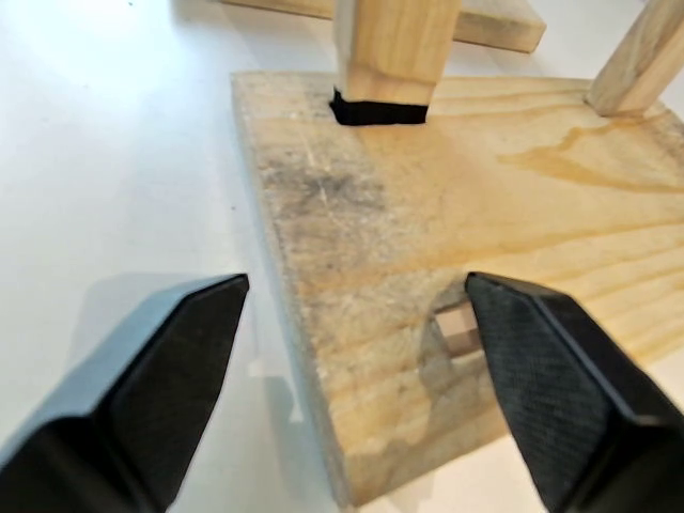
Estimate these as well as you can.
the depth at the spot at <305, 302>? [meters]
About 0.089 m.
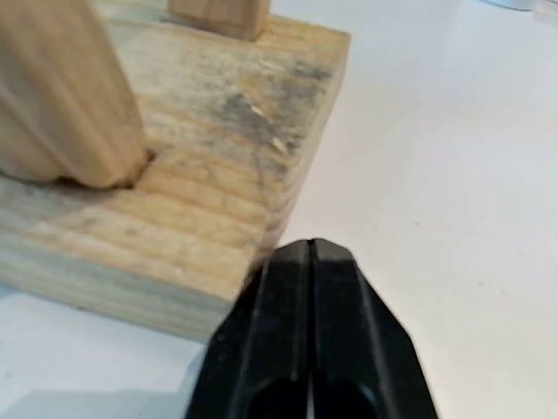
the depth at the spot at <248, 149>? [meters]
About 0.090 m.
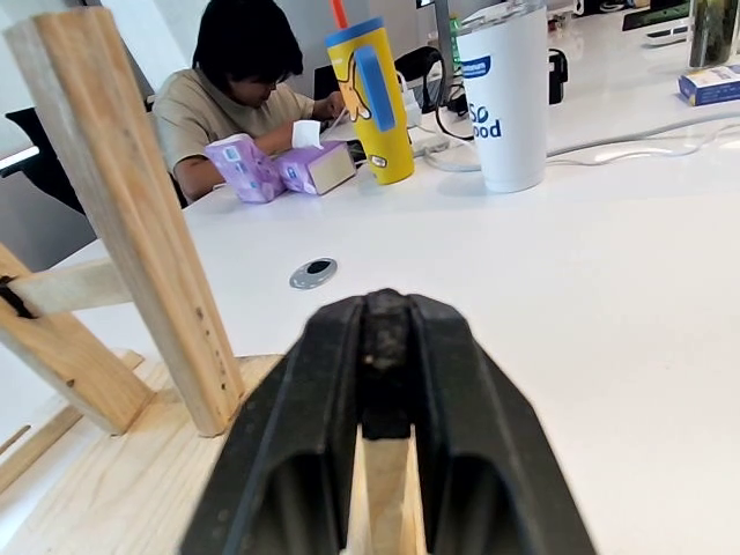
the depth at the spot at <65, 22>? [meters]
About 0.113 m.
